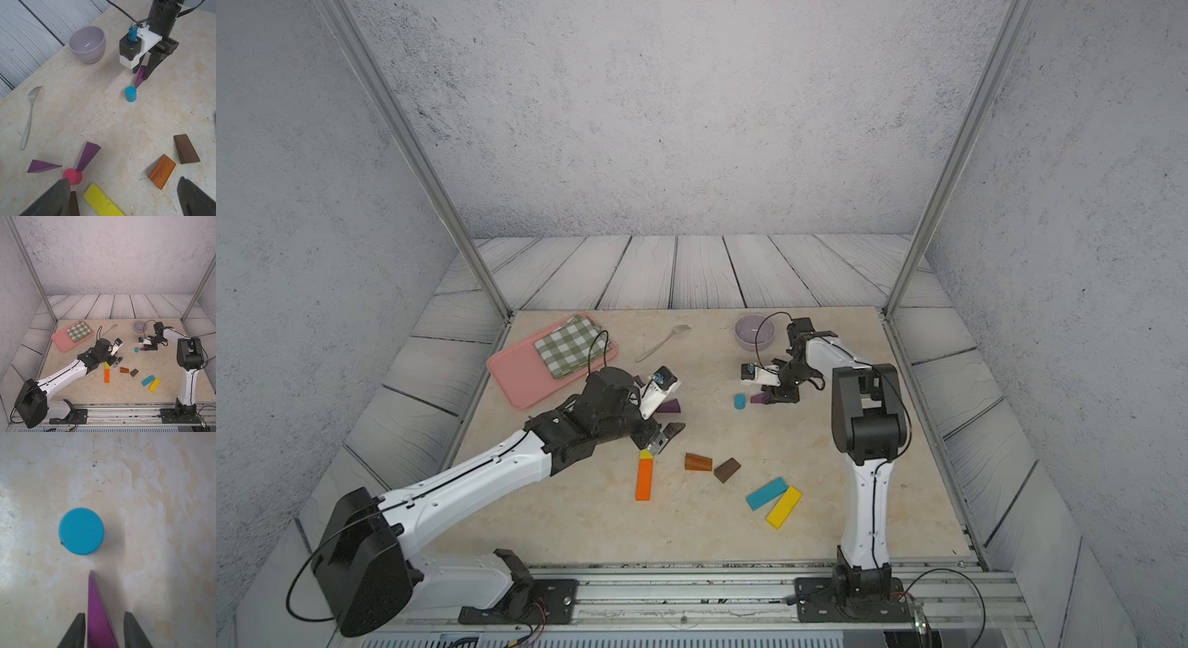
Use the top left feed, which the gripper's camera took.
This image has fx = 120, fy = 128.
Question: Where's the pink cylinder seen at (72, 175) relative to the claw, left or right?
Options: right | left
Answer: left

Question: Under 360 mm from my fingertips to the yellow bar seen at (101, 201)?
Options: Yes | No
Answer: Yes

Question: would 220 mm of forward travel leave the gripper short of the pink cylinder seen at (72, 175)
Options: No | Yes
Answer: No

